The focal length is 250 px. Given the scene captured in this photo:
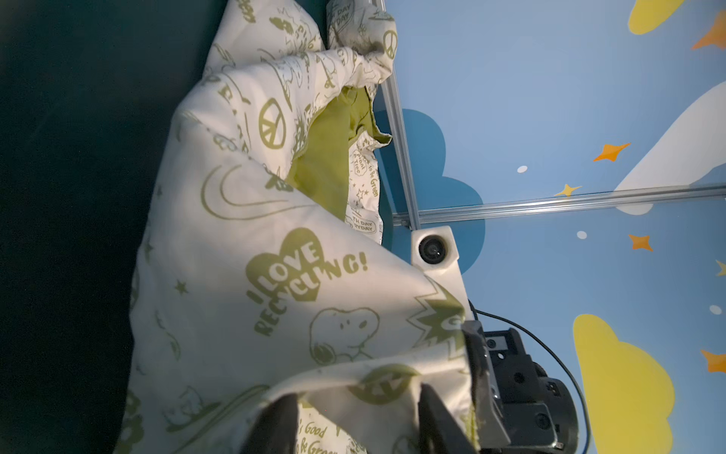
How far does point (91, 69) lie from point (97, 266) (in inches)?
3.67

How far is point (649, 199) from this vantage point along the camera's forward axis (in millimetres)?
715

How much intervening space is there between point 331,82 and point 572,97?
1.836ft

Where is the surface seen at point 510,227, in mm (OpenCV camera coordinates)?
(498, -66, 821)

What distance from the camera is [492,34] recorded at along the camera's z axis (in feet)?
1.525

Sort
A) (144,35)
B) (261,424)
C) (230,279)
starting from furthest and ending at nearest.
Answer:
1. (144,35)
2. (230,279)
3. (261,424)

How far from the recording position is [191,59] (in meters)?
0.180

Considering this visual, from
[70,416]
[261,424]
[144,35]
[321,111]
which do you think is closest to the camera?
[261,424]

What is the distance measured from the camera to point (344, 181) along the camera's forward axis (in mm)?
291

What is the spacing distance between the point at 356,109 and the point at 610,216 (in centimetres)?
80.7

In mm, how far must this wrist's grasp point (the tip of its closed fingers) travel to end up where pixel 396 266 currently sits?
48

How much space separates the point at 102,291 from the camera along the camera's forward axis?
0.420 feet

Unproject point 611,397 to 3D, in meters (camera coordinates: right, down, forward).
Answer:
(0.606, 0.326, 0.600)

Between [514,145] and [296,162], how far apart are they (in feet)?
2.130

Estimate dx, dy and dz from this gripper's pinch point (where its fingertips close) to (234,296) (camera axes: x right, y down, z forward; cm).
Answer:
(-4.4, -3.5, -0.1)

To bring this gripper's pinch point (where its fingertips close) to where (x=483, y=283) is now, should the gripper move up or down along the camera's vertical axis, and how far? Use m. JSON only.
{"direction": "down", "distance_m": 0.046}

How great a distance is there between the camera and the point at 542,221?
79.7 cm

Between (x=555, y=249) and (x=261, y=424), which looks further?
(x=555, y=249)

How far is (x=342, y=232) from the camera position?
0.099 metres

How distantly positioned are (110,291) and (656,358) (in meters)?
0.989

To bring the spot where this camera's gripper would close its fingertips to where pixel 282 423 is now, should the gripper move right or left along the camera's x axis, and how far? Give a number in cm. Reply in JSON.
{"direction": "left", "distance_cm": 2.1}

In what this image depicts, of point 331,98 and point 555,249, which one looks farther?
point 555,249

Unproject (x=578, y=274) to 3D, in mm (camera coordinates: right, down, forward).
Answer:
(624, 64, 714)

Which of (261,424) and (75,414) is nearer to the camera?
(261,424)

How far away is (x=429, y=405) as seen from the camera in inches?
3.17

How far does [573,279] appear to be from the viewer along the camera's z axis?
0.714 metres

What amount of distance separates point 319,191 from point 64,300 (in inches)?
7.02
